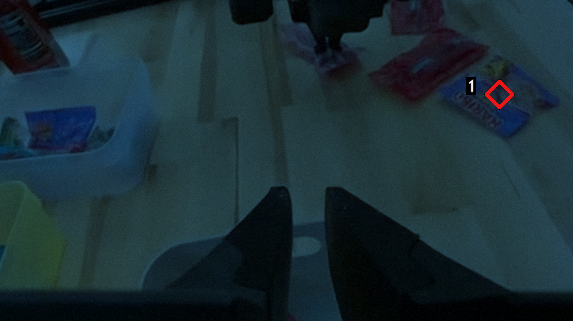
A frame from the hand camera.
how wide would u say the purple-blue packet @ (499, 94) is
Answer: 68 millimetres
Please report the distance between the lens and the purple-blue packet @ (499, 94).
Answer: 362 millimetres
